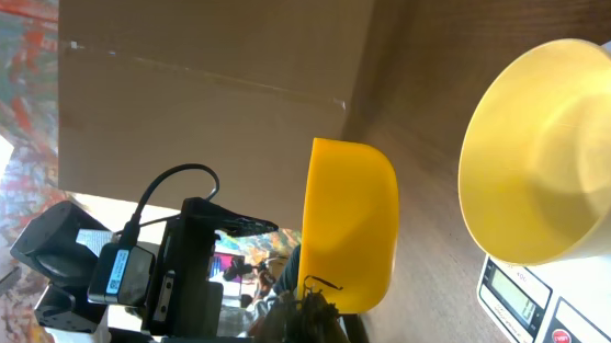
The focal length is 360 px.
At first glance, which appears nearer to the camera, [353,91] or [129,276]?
[129,276]

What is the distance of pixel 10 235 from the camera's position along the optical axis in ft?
8.286

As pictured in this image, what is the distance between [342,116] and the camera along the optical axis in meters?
0.995

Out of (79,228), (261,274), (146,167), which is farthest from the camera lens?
(261,274)

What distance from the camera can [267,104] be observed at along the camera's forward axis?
976 millimetres

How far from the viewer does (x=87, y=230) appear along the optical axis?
31.0 centimetres

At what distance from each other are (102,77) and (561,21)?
989 mm

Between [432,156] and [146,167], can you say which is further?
[146,167]

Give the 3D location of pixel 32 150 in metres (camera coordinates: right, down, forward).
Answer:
(-1.817, -0.139, 2.348)

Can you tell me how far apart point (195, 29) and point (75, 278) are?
0.750m

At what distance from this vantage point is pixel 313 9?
0.900 meters

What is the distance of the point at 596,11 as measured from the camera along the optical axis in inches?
10.32

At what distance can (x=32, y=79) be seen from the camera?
221.5 centimetres

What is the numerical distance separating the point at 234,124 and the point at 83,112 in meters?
0.404

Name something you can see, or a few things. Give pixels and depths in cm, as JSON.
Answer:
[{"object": "bright yellow handled scoop", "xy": [348, 224], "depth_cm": 12.1}]

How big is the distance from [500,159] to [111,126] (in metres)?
0.995

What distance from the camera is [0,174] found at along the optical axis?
6.845 feet

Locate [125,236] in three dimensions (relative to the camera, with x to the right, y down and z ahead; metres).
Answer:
(-0.136, 0.049, 0.266)
